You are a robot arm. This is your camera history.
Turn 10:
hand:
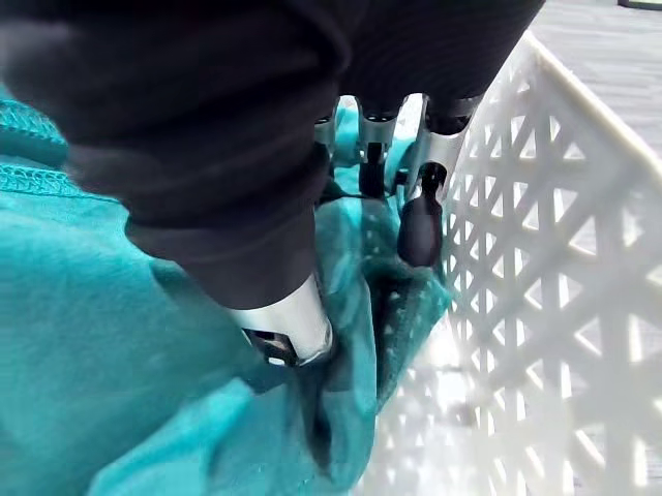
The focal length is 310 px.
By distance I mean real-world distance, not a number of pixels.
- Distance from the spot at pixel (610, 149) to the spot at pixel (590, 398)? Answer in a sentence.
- The distance from the spot at pixel (590, 398) to the spot at pixel (610, 149) is 58 mm.
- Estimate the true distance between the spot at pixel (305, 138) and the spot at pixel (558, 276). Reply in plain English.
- Straight-line distance, the spot at pixel (305, 138) to the spot at pixel (558, 276): 77 mm.
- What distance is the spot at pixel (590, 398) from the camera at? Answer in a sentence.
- The z-distance from the camera to the spot at pixel (590, 398) is 75 mm.
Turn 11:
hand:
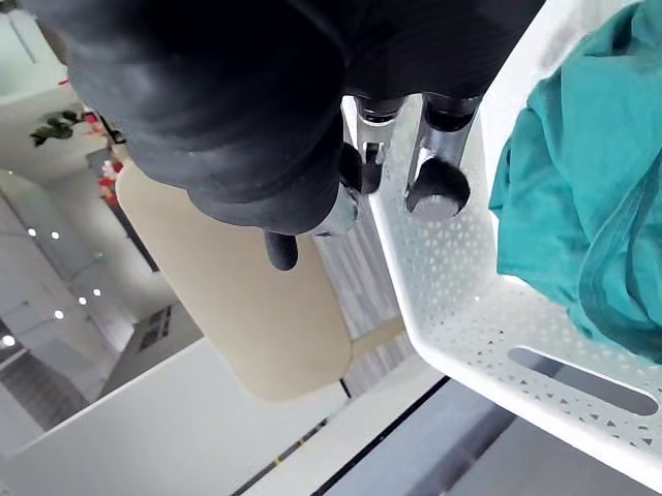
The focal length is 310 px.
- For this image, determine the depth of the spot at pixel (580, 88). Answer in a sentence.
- The depth of the spot at pixel (580, 88) is 168 mm.
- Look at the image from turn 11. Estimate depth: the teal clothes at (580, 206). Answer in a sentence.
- The distance from the camera to the teal clothes at (580, 206) comes out to 193 mm.
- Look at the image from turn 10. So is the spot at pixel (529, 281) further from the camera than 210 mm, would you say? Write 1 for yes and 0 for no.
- 0
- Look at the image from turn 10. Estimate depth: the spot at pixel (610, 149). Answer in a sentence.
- Along the camera's viewing axis, the spot at pixel (610, 149) is 67 mm out.
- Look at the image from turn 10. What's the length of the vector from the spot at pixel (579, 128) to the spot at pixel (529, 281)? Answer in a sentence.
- The direct distance between the spot at pixel (579, 128) and the spot at pixel (529, 281) works out to 44 mm.
